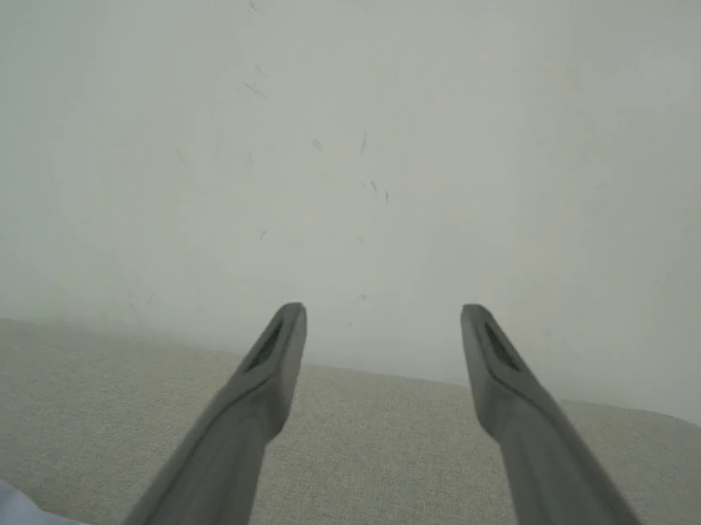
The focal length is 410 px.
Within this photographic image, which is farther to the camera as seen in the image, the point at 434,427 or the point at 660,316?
the point at 660,316

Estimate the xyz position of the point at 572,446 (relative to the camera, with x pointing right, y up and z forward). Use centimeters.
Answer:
(3.6, -3.0, 6.3)

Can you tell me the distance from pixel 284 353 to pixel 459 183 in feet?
1.49

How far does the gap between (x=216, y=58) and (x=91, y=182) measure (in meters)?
0.29

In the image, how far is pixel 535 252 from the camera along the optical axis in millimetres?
508

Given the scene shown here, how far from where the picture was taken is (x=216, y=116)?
0.55 metres

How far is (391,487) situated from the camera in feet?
1.00

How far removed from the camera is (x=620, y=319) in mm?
509

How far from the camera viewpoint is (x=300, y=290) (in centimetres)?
61.9

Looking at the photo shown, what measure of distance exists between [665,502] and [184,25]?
707 millimetres

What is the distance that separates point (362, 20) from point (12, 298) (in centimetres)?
80.0

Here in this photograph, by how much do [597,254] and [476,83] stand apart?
0.26 meters

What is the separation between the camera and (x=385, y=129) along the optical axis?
0.50 m

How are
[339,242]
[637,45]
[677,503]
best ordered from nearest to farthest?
[677,503] → [637,45] → [339,242]

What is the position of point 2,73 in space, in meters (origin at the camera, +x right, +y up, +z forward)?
(-0.510, 0.277, 0.613)

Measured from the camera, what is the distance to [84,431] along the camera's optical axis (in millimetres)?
357

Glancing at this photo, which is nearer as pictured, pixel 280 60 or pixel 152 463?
pixel 152 463

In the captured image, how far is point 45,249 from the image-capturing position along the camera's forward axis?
2.374 ft

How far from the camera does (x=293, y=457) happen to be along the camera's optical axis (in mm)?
335

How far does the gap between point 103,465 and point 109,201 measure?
450 mm

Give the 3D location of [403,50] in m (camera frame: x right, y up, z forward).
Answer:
(0.061, 0.244, 0.462)

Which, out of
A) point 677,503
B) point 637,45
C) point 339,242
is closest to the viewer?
point 677,503

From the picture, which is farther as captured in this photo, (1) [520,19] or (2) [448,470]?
(1) [520,19]
